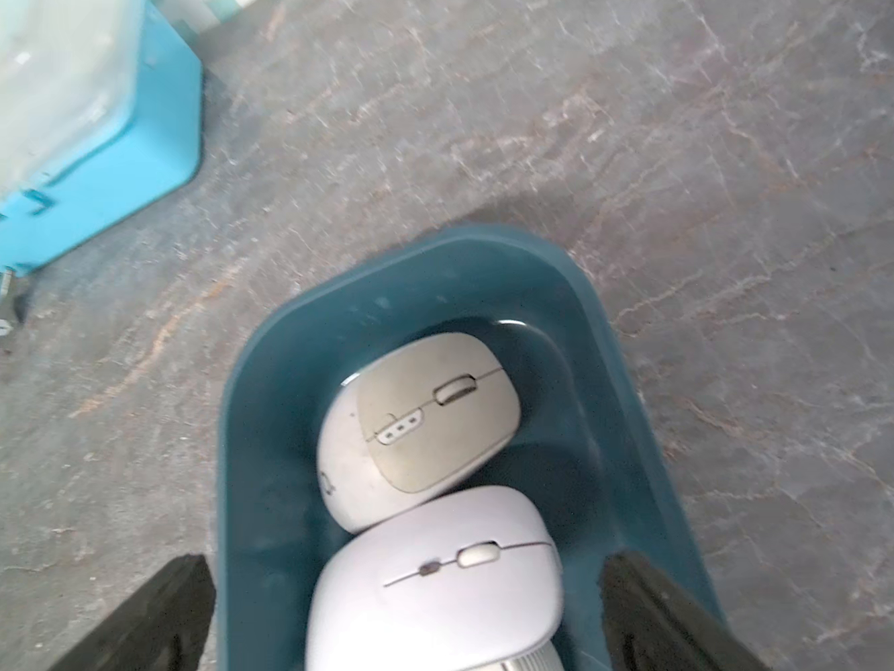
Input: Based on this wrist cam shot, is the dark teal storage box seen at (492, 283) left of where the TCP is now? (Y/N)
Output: N
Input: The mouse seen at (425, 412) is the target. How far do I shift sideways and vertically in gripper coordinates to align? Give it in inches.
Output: right: 0.3 in, down: 1.0 in
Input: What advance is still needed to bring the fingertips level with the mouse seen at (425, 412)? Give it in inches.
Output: 3.7 in
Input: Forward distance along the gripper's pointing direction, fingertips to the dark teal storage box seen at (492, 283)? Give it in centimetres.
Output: 12.5 cm
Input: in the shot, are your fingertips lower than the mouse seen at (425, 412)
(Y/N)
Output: Y
